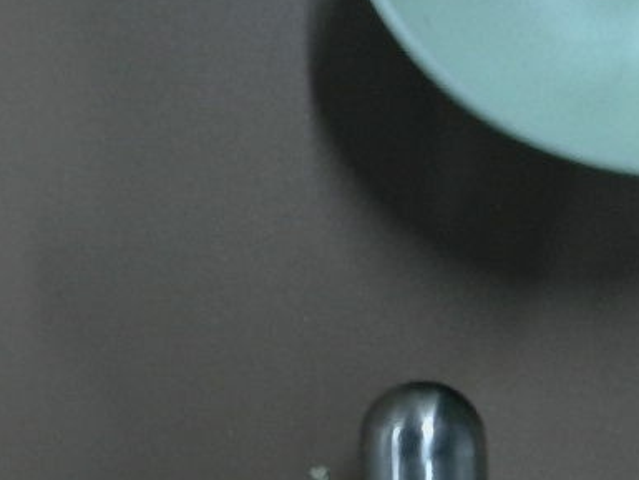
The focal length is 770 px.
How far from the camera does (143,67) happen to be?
0.661 feet

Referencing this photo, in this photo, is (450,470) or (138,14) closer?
(450,470)

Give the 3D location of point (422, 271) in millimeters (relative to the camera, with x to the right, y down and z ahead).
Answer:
(27, 8, 198)

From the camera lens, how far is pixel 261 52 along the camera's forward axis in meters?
0.20

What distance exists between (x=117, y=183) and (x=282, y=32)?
5.8cm

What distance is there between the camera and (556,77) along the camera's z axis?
18.5cm

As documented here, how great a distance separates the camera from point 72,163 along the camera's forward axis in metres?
0.20

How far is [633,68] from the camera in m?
0.19

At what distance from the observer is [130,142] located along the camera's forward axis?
0.661ft

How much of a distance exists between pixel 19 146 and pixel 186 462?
92mm

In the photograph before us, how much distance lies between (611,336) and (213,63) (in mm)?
125

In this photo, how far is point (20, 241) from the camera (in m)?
0.20

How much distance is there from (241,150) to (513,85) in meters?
0.07

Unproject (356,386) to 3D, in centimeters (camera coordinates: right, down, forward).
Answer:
(0.9, 3.8, 19.9)

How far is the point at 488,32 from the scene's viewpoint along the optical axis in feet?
0.60

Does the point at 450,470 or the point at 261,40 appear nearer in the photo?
the point at 450,470

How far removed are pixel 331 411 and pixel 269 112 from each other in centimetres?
7.9

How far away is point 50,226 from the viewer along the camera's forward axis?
0.20m

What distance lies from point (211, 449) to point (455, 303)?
7.4 cm

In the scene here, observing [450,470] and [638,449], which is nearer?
[450,470]

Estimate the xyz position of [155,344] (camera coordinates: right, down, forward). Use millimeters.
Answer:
(-42, 27, 201)
